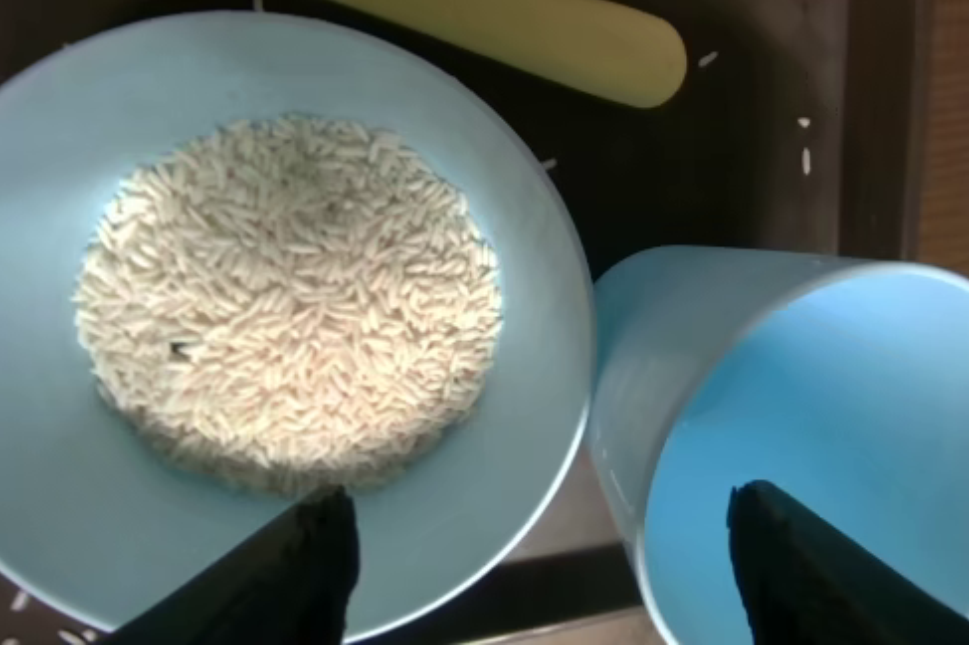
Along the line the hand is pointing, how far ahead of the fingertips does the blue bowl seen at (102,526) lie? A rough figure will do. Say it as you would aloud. one inch
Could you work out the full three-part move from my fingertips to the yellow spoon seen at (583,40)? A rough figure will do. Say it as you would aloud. right: zero inches / up: two inches / forward: four inches
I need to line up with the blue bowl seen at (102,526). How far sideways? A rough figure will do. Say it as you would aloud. left: three inches
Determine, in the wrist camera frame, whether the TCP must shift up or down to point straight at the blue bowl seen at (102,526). down
